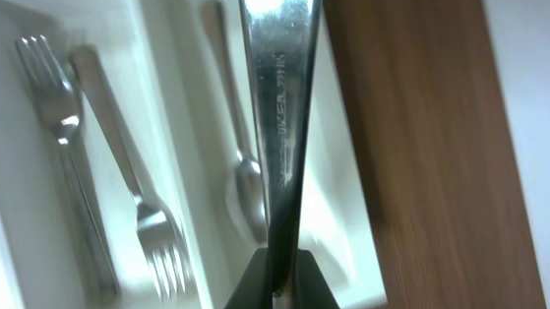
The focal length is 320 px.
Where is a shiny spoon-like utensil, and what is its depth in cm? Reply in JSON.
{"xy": [243, 187], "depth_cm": 25.2}
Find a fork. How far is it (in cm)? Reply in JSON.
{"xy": [162, 242], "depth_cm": 24.3}
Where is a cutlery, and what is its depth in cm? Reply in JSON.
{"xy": [55, 93], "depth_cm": 23.0}
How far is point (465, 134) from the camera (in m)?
0.311
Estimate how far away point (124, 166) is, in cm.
23.9
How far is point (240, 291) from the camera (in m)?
0.067
